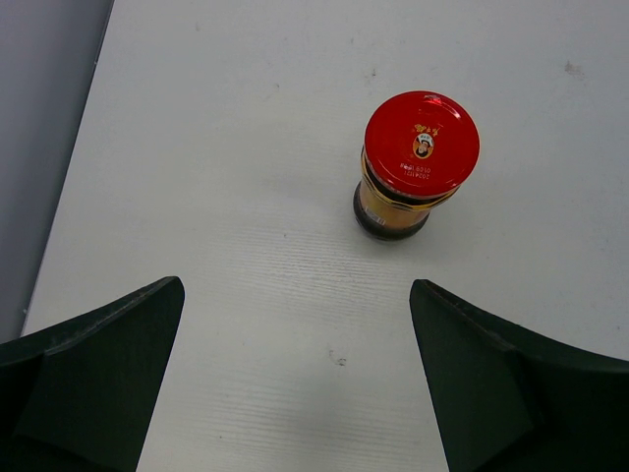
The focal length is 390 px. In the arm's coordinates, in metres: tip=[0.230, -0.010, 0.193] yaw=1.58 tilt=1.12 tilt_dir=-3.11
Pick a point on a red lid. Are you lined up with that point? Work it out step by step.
Red lid: at (423, 143)
Going straight down, the gripper lands at: (313, 312)
Gap right in the picture: about 0.066 m
Gap up in the picture: about 0.086 m
Picture right, in the arm's axes = (cos(yaw), sin(yaw)) = (cos(1.58), sin(1.58)) = (-0.009, 1.000)
Picture up, in the arm's axes = (-sin(yaw), cos(yaw)) = (-1.000, -0.009)
Move = gap right * picture right + gap up * picture up = 0.066 * (-0.009, 1.000) + 0.086 * (-1.000, -0.009) = (-0.087, 0.065) m
Target = tip + move = (0.230, -0.010) + (-0.087, 0.065) = (0.143, 0.055) m
Length of the move = sqrt((-0.087)^2 + 0.065^2) = 0.109 m
Lined up (within 0.02 m)? 0.109 >= 0.02, so no
